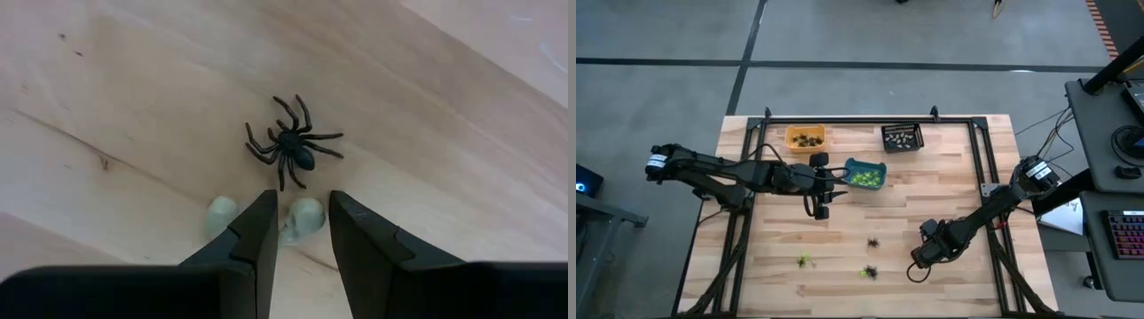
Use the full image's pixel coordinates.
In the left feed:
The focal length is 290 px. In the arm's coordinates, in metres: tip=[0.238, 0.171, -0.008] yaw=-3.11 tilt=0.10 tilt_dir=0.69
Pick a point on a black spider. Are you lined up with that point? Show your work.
Black spider: pixel (294, 145)
Where the gripper would land: (310, 206)
Error right in the image ≈ -0.006 m
Error up in the image ≈ 0.025 m
Image right, in the arm's axes = (cos(yaw), sin(yaw)) = (cos(-3.11), sin(-3.11)) = (-1.000, -0.032)
Image up, in the arm's axes = (-sin(yaw), cos(yaw)) = (0.032, -1.000)
Move = error right × image right + error up × image up = -0.006 × (-1.000, -0.032) + 0.025 × (0.032, -1.000) = (0.007, -0.025) m
New position = tip + move = (0.238, 0.171) + (0.007, -0.025) = (0.245, 0.146) m
Length of the move = √(0.007² + (-0.025)²) = 0.026 m
Lined up (within 0.02 m)? 0.026 ≥ 0.02, so no
